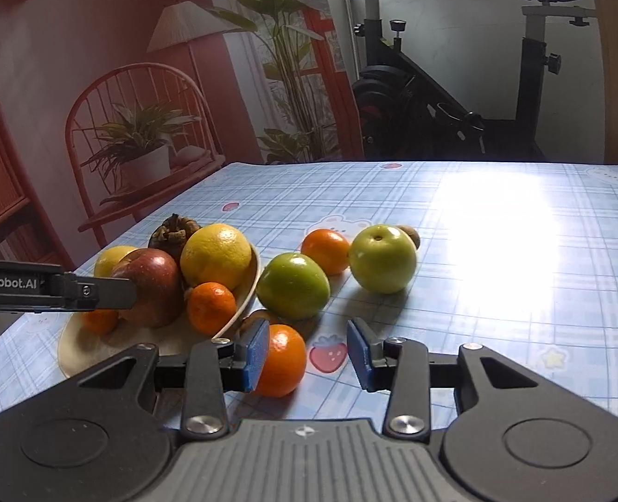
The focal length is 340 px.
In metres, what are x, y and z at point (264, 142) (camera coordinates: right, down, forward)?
(-0.129, -0.319, 0.992)

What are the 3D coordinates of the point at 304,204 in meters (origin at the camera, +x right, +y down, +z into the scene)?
(-0.005, -0.055, 0.413)

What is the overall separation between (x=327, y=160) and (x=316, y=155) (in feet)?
0.152

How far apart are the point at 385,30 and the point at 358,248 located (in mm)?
1137

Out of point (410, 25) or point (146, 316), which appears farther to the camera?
point (410, 25)

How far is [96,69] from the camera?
66.9 centimetres

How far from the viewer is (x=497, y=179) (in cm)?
33.8

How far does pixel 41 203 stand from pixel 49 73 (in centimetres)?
33.5

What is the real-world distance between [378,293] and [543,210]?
0.184 metres

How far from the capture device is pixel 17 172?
636mm

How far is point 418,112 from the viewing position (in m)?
1.029

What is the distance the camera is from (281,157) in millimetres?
1038

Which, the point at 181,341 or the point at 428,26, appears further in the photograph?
the point at 428,26

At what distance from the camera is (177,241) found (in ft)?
0.907

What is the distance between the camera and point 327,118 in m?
1.081

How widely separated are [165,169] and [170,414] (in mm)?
816

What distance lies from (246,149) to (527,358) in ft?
3.047

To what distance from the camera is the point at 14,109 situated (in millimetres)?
577

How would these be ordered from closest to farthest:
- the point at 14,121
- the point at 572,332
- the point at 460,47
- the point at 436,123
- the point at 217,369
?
the point at 217,369 < the point at 572,332 < the point at 14,121 < the point at 436,123 < the point at 460,47

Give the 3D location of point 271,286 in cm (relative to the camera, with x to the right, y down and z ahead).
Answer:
(-2.3, 2.2, 21.4)

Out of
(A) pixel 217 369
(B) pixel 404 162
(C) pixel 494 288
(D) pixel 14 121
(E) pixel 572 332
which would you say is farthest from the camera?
(D) pixel 14 121

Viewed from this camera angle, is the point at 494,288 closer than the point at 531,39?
Yes

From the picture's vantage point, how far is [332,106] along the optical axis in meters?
1.073
